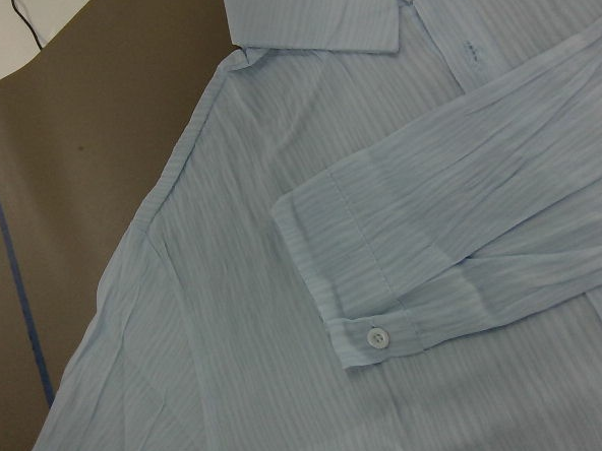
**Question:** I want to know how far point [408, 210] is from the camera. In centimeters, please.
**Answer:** The distance from the camera to point [408, 210] is 27.3 cm.

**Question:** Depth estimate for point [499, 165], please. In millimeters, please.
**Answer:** Along the camera's viewing axis, point [499, 165] is 253 mm out.

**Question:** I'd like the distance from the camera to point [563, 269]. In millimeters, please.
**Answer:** In camera coordinates, point [563, 269] has a depth of 235 mm.

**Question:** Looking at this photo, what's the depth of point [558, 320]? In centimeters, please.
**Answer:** The distance between the lens and point [558, 320] is 23.6 cm.

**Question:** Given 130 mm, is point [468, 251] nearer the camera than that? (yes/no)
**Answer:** no

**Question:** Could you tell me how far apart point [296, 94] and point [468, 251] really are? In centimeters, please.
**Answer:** The real-world distance between point [296, 94] and point [468, 251] is approximately 14.9 cm.

